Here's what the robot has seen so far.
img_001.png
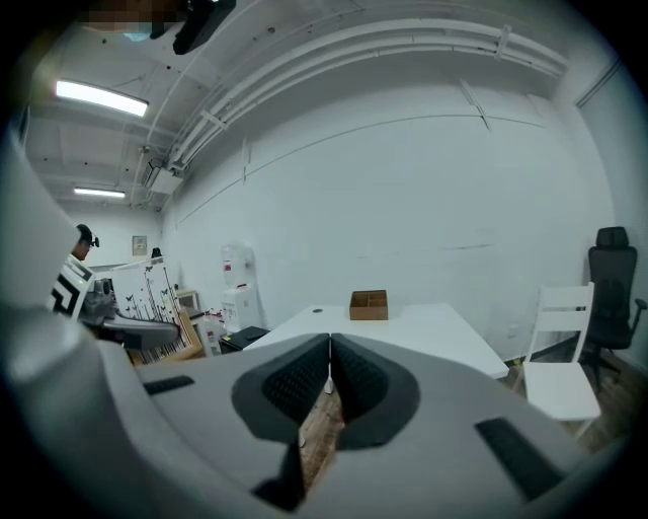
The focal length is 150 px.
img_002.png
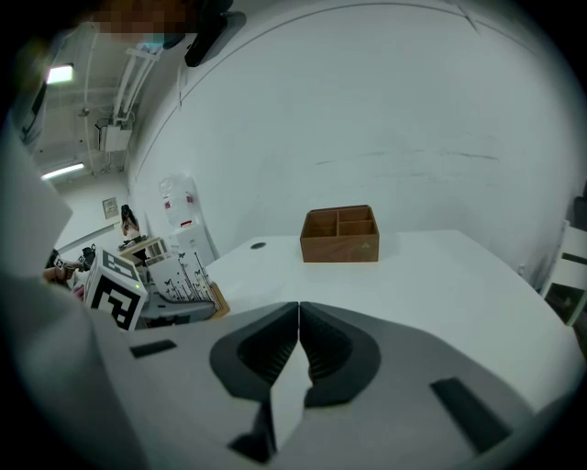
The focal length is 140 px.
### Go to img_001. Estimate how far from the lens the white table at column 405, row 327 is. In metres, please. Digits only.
0.62

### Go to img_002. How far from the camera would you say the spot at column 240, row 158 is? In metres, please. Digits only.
0.81

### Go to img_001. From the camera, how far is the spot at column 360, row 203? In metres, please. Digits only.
1.13

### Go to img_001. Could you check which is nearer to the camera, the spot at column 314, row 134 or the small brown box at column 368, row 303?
small brown box at column 368, row 303

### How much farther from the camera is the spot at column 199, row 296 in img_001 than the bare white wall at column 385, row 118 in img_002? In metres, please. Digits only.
1.76

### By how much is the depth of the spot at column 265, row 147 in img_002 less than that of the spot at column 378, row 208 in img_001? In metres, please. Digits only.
0.36

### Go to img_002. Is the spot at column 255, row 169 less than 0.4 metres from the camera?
No

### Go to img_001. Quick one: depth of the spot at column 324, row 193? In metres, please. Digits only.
1.24

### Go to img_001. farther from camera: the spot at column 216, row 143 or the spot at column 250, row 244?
spot at column 216, row 143

